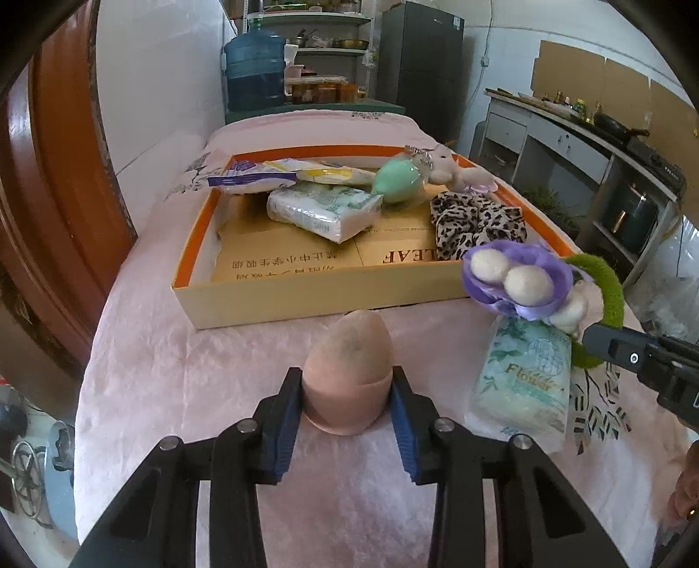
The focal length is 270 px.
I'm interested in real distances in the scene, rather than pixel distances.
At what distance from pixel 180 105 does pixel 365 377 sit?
0.572 metres

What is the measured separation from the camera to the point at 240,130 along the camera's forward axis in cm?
50.8

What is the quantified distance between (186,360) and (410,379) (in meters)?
0.120

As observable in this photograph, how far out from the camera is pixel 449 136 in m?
2.021

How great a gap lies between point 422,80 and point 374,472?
2462 millimetres

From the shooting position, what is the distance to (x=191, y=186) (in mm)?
280

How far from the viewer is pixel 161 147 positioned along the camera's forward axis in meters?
0.279

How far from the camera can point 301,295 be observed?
137mm

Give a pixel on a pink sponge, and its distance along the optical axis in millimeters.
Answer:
[349,372], 97 millimeters

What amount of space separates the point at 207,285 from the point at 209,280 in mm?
47

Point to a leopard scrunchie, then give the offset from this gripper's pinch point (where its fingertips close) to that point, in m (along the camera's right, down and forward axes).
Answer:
[472, 223], offset (0.095, -0.096, 0.050)

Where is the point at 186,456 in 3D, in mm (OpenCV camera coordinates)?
(-50, 48, 63)

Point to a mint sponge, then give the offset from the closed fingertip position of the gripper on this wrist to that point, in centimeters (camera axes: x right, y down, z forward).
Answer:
(399,181), offset (4.5, -14.2, 8.2)

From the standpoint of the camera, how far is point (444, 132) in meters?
1.973

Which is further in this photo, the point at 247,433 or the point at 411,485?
the point at 411,485

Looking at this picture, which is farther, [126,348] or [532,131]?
[532,131]

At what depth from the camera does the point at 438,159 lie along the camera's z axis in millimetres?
218

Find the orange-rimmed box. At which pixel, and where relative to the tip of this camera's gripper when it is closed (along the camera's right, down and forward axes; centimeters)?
(192, 258), offset (-9.5, -6.3, 1.2)

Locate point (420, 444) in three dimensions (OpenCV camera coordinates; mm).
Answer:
(22, 42, 71)

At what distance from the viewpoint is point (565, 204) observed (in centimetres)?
106.5

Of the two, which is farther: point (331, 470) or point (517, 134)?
point (517, 134)
